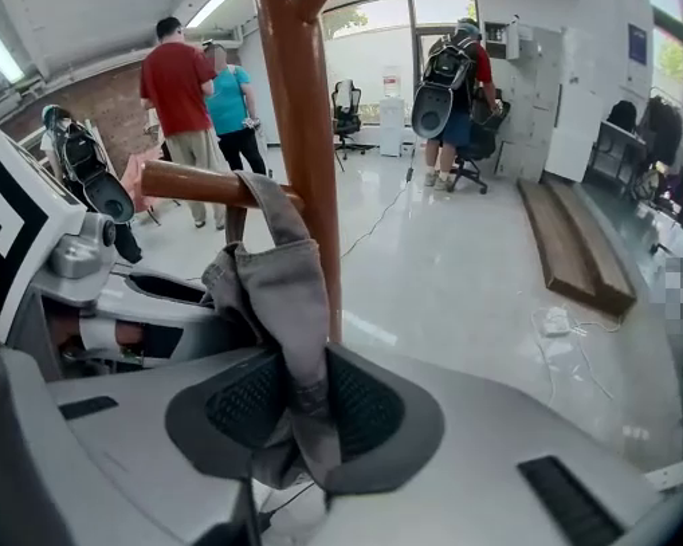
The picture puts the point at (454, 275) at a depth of 1.19 m.
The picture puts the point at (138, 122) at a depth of 1.73 m.
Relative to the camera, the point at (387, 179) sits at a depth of 2.23 m.
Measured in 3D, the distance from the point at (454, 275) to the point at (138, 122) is 4.65 m.
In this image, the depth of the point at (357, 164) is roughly 2.67 m.
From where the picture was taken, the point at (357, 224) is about 1.62 m away.
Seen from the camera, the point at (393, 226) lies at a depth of 1.57 m.
